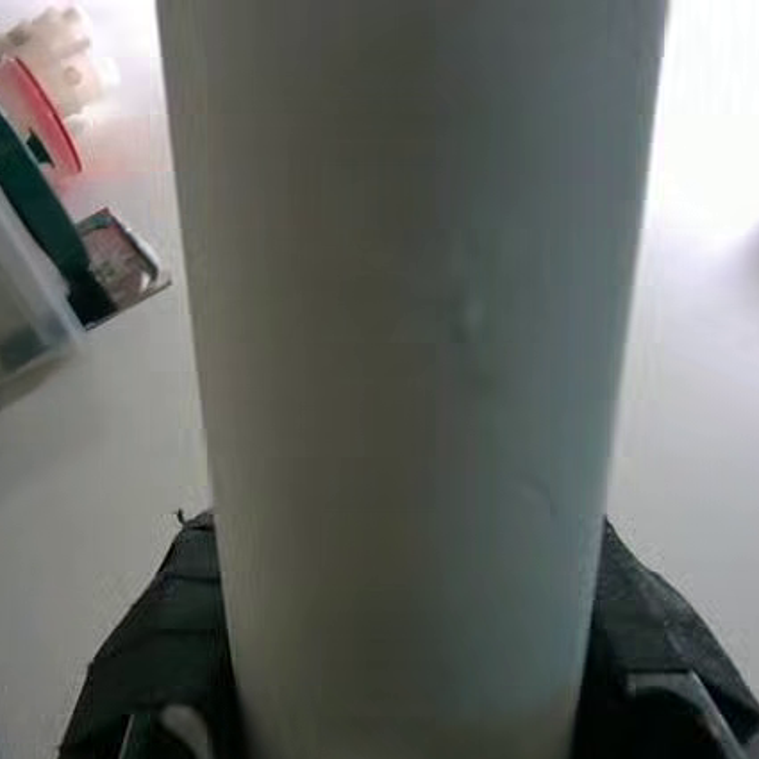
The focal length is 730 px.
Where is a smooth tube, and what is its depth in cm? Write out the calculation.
Pixel: (409, 409)
Endpoints: (206, 428), (613, 428)
Apparent span = 613 − 206 = 407 px
Real span ≈ 3.2 cm
Depth = focal length × real span ÷ apparent span = 730 × 3.2 ÷ 407 = 5.7 cm
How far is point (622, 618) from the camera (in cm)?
6.5
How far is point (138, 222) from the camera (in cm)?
100.1
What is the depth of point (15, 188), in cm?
77.0
